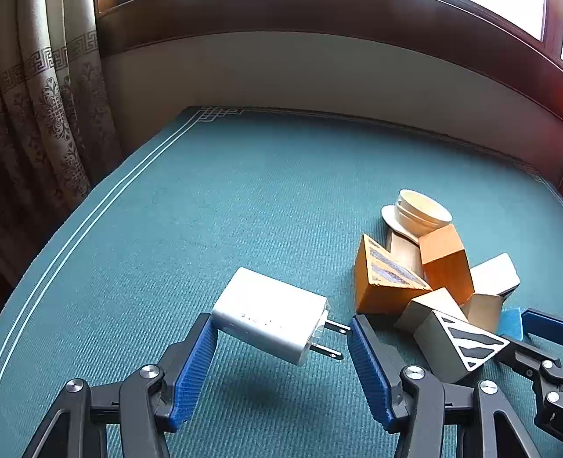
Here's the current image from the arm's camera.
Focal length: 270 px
The image puts point 378,198 at a depth of 26 cm.
A straight line from point 51,196 to point 318,229 would be 68 cm long.
The distance of the white plug charger at 269,315 from point 340,158 is about 25 cm.
The camera's distance to the white plug charger at 269,315 comes out to 11 cm.
Point 353,306 is at a depth of 16 cm.
Comparing how far point 265,442 and point 51,196 are from the camera, the farther is point 51,196.
